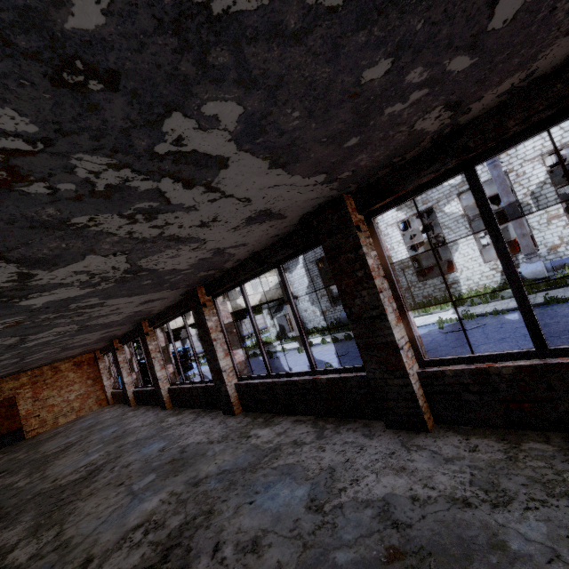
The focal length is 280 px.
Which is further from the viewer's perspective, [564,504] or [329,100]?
[564,504]

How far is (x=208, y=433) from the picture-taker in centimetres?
613

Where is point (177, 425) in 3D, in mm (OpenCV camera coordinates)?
(-2840, 3736, 7543)

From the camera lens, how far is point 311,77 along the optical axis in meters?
1.61

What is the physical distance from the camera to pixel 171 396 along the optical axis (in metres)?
9.90

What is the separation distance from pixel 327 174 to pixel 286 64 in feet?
5.20

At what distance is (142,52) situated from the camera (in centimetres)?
117

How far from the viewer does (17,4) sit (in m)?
0.91

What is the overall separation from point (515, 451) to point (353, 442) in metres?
1.79

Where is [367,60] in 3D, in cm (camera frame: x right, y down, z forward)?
(48, -128, 163)

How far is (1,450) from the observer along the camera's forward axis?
43.2ft

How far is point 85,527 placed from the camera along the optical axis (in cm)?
400

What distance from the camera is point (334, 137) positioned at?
2314 millimetres

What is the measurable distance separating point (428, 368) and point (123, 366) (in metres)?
13.7

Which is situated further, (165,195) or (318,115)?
(165,195)

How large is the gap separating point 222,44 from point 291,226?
322 centimetres

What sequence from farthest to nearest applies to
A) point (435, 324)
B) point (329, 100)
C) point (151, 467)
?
point (435, 324)
point (151, 467)
point (329, 100)

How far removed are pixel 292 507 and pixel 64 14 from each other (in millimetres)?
3960

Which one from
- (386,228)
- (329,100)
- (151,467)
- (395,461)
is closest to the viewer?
(329,100)

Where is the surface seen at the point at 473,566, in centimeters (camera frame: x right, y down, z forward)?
(125, 187, 189)

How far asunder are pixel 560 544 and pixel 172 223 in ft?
12.8

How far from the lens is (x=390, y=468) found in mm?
3113

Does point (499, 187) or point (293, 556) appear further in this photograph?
point (499, 187)
